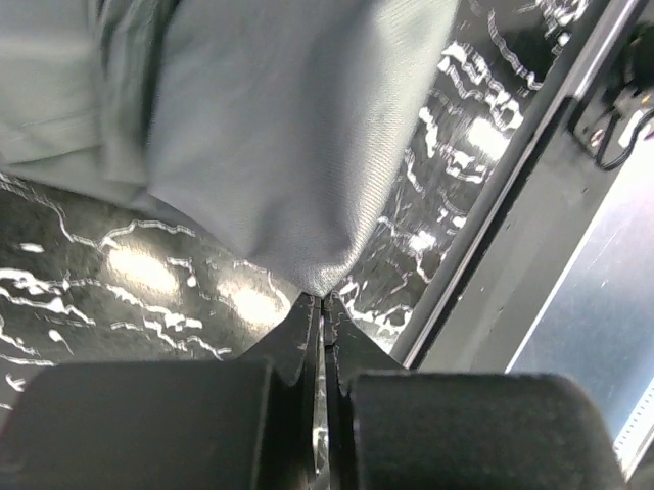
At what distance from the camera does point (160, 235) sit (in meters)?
0.265

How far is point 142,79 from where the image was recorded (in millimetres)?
217

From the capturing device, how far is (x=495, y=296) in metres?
0.411

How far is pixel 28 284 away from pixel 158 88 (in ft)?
0.478

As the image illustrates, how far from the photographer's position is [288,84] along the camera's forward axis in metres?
0.162

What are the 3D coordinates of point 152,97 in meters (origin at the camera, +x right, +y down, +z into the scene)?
(-0.097, -0.083, 0.217)

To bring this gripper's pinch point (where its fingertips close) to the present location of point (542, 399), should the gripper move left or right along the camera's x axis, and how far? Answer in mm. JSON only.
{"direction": "right", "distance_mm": 19}

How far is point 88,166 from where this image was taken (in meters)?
0.231

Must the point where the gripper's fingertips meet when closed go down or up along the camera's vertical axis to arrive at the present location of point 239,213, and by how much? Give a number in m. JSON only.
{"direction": "up", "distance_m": 0.033}

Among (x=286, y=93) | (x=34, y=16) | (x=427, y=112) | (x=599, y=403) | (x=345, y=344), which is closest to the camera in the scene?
(x=345, y=344)

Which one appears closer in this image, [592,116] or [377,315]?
[377,315]

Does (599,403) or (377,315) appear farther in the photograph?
(599,403)

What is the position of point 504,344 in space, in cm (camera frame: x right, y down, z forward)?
(19.4, 10.6, 43.8)

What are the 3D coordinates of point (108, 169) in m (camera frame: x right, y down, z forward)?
(-0.130, -0.047, 0.233)

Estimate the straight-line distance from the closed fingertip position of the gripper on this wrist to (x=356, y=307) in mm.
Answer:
201

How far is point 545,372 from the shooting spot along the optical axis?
0.486 m

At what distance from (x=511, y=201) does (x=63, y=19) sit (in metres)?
0.373

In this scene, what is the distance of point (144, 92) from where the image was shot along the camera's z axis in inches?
8.60

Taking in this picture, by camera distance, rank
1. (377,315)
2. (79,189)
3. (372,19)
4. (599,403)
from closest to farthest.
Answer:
(372,19)
(79,189)
(377,315)
(599,403)

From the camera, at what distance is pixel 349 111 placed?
0.442ft

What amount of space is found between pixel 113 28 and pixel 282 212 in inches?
6.25

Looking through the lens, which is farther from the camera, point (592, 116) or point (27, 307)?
point (592, 116)

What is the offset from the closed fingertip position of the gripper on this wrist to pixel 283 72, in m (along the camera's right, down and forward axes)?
(-0.017, -0.093, 0.016)

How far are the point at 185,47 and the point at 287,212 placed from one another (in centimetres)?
11.9

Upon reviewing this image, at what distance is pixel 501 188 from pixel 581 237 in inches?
5.60

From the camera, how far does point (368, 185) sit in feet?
0.433

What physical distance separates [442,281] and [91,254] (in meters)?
0.292
